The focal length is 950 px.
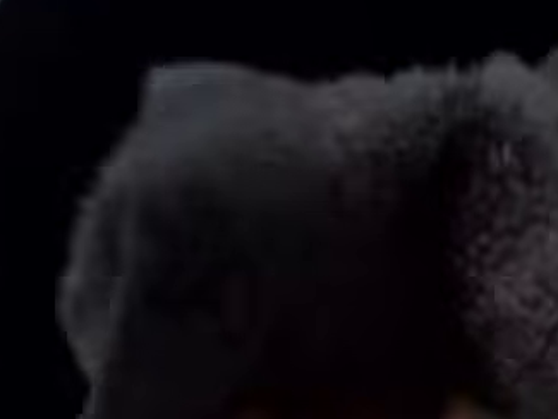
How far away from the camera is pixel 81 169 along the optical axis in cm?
27.9

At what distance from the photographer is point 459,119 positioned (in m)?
0.119

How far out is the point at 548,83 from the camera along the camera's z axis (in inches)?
4.64

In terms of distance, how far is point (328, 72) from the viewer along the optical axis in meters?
0.210

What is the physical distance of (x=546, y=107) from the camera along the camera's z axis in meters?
0.114
